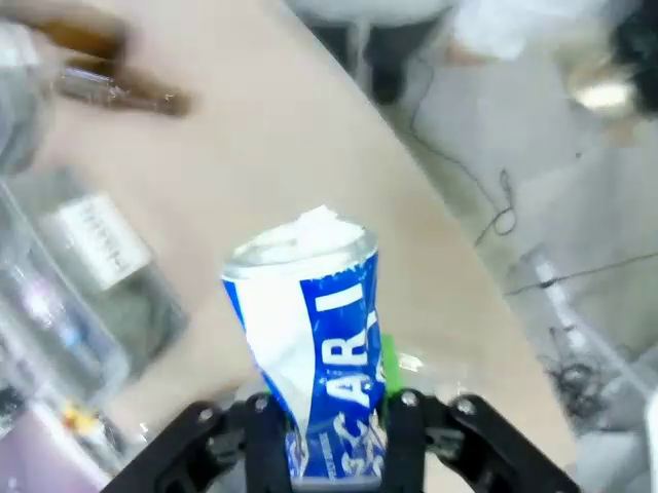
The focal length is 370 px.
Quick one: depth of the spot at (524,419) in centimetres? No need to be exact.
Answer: 40 centimeters
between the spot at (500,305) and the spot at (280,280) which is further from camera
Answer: the spot at (500,305)
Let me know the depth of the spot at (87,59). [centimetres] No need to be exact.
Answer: 32 centimeters
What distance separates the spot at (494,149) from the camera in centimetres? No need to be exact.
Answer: 112 centimeters
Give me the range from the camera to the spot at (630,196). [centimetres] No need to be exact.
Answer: 106 centimeters
